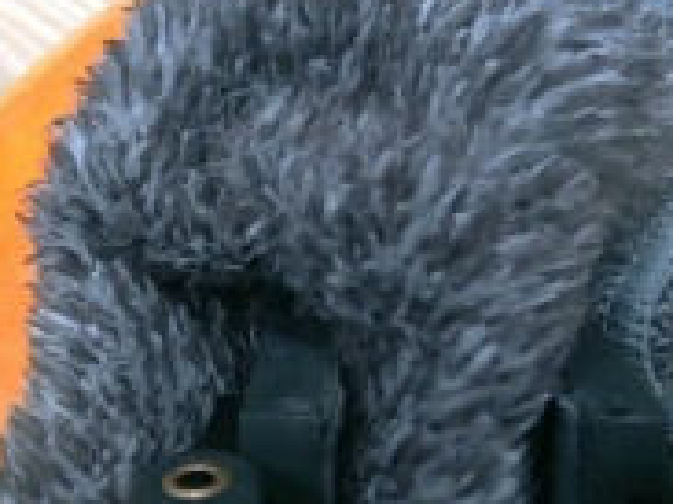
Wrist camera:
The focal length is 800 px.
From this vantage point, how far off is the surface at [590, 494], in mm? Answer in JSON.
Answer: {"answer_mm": 73}
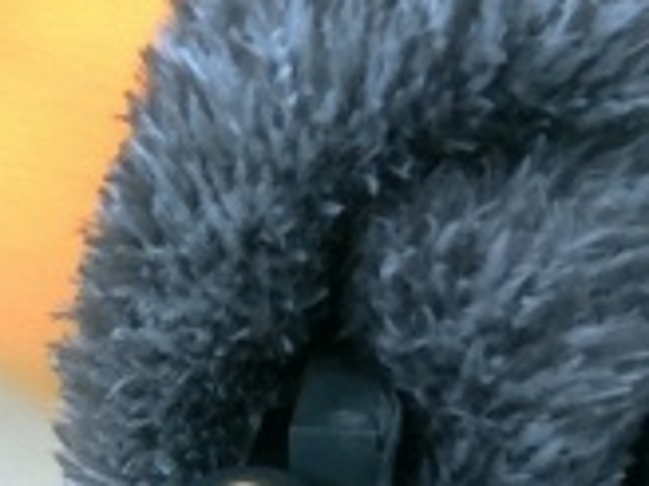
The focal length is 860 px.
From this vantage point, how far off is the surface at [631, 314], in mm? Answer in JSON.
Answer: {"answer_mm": 71}
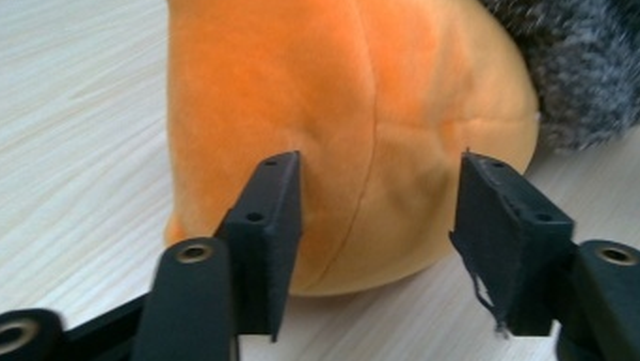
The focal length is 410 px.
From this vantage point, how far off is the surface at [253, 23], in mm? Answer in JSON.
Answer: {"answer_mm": 101}
